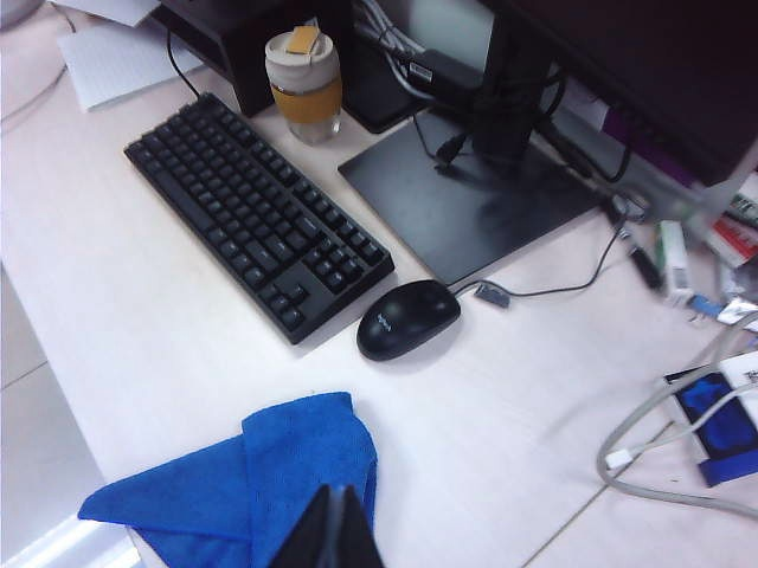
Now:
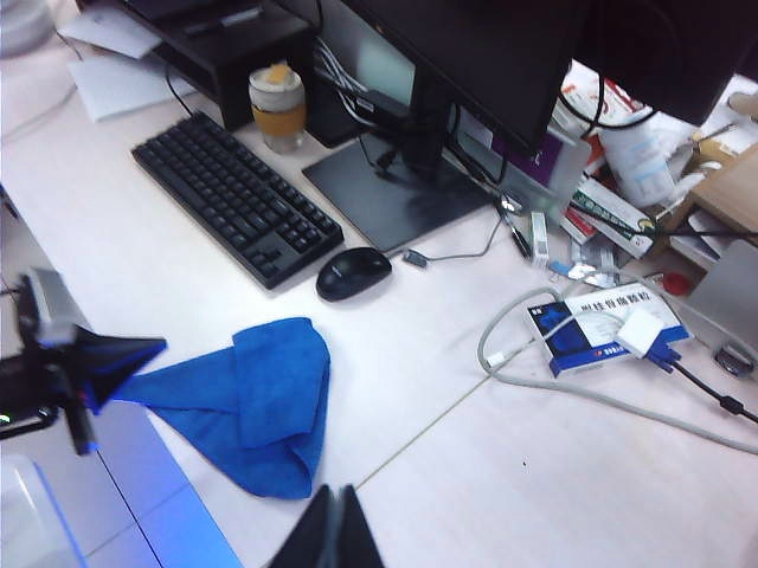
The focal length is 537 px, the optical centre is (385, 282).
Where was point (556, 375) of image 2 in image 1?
[710, 485]
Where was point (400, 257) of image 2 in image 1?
[472, 292]
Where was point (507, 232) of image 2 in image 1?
[624, 250]
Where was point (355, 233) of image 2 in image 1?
[410, 258]
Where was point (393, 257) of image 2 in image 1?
[462, 292]
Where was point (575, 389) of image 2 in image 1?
[739, 508]
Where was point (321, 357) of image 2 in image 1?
[363, 459]
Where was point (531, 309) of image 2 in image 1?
[669, 378]
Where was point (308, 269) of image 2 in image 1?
[346, 314]
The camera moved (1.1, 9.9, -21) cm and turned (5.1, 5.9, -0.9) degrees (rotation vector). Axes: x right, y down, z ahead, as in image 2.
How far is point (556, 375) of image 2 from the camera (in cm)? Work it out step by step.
Same point in image 1: (710, 485)
Lens distortion: small
With the camera's turn undone = (710, 485) rotated by (-5.1, -5.9, 0.9) degrees = (646, 533)
Shift in y = 533 - 375 = 158 px
Pixels from centre = 533 - 282 = 251 px
Depth = (focal length · move down - pixels from centre · move ahead) / shift = (537 · 9.9 - 251 · (-21)) / 158 = (5316.3 - (-5271)) / 158 = 10587.3 / 158 = 67.0 cm
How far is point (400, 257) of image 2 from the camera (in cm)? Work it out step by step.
Same point in image 1: (472, 292)
Lens distortion: small
With the camera's turn undone = (472, 292) rotated by (-5.1, -5.9, 0.9) degrees = (416, 341)
Shift in y = 341 - 257 = 84 px
Pixels from centre = 341 - 282 = 59 px
Depth = (focal length · move down - pixels from centre · move ahead) / shift = (537 · 9.9 - 59 · (-21)) / 84 = (5316.3 - (-1239)) / 84 = 6555.3 / 84 = 78.0 cm
